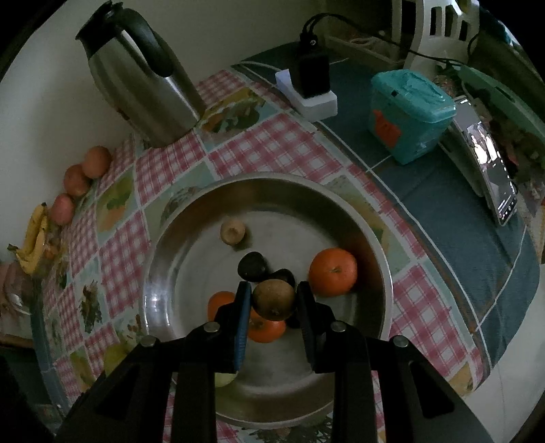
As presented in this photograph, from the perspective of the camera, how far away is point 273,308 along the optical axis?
10.9 centimetres

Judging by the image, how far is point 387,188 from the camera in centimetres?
19.2

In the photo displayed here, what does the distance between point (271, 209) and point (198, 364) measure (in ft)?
0.545

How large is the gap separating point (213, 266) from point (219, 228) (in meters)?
0.040

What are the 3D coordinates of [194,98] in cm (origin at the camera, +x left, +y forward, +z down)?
(12.5, 27.1, -21.9)

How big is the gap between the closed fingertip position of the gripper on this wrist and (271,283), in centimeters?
1.6

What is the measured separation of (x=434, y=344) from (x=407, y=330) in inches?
1.50

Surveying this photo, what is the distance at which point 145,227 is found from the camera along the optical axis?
0.248 metres

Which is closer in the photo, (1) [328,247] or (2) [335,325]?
(2) [335,325]

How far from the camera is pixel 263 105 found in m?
0.269

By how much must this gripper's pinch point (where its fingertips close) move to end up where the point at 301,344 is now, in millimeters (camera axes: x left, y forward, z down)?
(-25, 35, 61)

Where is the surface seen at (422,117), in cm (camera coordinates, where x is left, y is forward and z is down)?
(-13.2, 12.6, -10.2)

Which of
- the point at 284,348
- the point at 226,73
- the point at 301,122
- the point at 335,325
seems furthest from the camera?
the point at 226,73

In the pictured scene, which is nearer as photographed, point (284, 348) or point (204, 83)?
point (284, 348)

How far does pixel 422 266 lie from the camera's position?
15.9 centimetres

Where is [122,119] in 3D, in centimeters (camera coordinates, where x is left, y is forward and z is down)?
(32.9, 32.1, -25.1)

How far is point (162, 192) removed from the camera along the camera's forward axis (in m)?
0.259

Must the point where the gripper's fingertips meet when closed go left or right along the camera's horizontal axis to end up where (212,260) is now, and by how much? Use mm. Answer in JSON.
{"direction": "left", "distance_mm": 63}

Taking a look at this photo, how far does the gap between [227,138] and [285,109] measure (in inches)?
3.62

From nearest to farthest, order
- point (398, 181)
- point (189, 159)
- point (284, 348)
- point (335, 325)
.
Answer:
1. point (335, 325)
2. point (284, 348)
3. point (398, 181)
4. point (189, 159)

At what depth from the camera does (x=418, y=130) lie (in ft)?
0.464

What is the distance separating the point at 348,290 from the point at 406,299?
0.210ft

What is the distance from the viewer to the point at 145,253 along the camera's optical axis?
0.234 m

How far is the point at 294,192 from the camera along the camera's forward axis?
0.186 m

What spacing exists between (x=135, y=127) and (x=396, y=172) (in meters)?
0.377

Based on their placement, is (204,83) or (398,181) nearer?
(398,181)

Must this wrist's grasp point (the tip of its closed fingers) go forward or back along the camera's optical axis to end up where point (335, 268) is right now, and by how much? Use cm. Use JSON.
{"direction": "forward", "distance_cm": 2.0}
